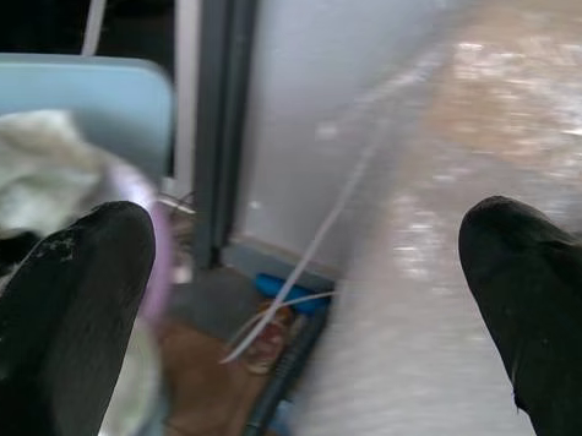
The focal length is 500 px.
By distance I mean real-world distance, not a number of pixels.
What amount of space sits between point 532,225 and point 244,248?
98.4cm

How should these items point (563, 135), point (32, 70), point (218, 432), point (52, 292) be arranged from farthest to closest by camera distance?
point (218, 432) > point (32, 70) > point (563, 135) > point (52, 292)

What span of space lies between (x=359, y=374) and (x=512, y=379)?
0.694ft

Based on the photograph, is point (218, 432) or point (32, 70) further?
point (218, 432)

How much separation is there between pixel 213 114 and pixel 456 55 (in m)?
0.730

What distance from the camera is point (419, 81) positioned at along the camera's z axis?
0.660 feet

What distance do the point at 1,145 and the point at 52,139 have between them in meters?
0.048

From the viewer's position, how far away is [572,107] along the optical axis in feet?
0.572

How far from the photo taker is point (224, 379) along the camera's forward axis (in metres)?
0.947

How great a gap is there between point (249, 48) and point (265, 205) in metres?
0.316

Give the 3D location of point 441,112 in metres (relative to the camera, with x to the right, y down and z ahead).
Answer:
(0.060, -0.042, 0.197)

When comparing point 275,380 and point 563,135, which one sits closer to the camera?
point 563,135

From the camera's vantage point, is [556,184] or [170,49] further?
[170,49]

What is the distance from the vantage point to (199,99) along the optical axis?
0.875 metres

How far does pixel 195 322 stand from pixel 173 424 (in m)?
0.197

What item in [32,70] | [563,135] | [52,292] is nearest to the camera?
[52,292]

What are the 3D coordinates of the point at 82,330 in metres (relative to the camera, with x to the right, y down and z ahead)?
(-0.028, 0.015, 0.067)

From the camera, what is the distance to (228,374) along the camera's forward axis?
953mm

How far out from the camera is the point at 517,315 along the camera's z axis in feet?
0.269

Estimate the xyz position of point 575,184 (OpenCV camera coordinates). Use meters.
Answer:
(0.105, -0.013, 0.184)

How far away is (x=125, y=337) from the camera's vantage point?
9.0 cm

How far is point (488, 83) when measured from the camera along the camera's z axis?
18.4cm

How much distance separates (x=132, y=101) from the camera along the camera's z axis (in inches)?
19.34
